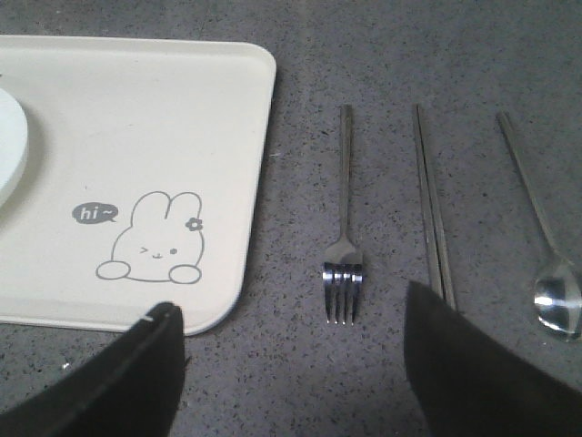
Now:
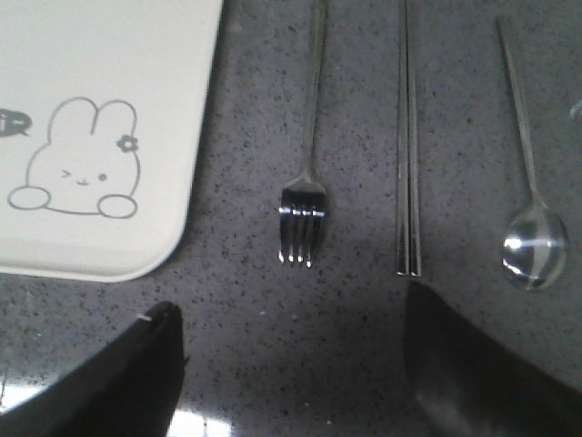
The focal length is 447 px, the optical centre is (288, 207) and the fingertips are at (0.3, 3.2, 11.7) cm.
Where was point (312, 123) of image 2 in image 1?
[346, 201]
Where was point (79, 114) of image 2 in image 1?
[156, 203]
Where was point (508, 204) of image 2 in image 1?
[533, 263]
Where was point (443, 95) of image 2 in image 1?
[458, 175]
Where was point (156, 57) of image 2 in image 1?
[217, 159]
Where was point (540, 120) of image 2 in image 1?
[549, 192]
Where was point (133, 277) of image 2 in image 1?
[195, 332]
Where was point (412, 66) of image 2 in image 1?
[428, 154]
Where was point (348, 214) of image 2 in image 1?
[385, 275]
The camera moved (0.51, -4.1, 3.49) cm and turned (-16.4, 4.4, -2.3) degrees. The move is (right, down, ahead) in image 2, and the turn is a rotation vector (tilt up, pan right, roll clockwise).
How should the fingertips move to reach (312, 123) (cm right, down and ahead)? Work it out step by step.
Match in image 1: (346, 201)
Lens distortion: small
Without the rotation = (346, 201) rotated by (16.4, -4.4, 2.3) degrees = (316, 71)
Disparity in y = 71 - 123 = -52 px
Pixels from centre = 71 - 207 = -136 px
Depth = (focal length · move down - pixels from centre · move ahead) / disparity = (447 · (-4.1) - (-136) · 3.49) / (-52) = (-1832.7 - (-474.64)) / (-52) = -1358.06 / (-52) = 26.1 cm
Right of the camera = (x - centre x) · depth / focal length = (312 - 288) · 26.1 / 447 = 1.4 cm
Down from the camera = (y - centre y) · depth / focal length = (123 - 207) · 26.1 / 447 = -4.9 cm
From the fingertips = (right, down, depth) - fingertips = (1.4, -4.9, 26.1) - (0.3, 3.2, 11.7) = (1.1, -8.1, 14.4) cm
Between the fingers? no
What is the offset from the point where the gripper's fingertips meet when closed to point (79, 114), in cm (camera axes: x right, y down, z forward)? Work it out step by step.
Match in image 1: (156, 203)
Lens distortion: small
Without the rotation = (156, 203) rotated by (16.4, -4.4, 2.3) degrees = (113, 63)
Disparity in y = 63 - 114 = -51 px
Pixels from centre = 63 - 207 = -144 px
Depth = (focal length · move down - pixels from centre · move ahead) / disparity = (447 · (-4.1) - (-144) · 3.49) / (-51) = (-1832.7 - (-502.56)) / (-51) = -1330.14 / (-51) = 26.1 cm
Right of the camera = (x - centre x) · depth / focal length = (79 - 288) · 26.1 / 447 = -12.2 cm
Down from the camera = (y - centre y) · depth / focal length = (114 - 207) · 26.1 / 447 = -5.4 cm
From the fingertips = (right, down, depth) - fingertips = (-12.2, -5.4, 26.1) - (0.3, 3.2, 11.7) = (-12.5, -8.6, 14.4) cm
Between the fingers? no
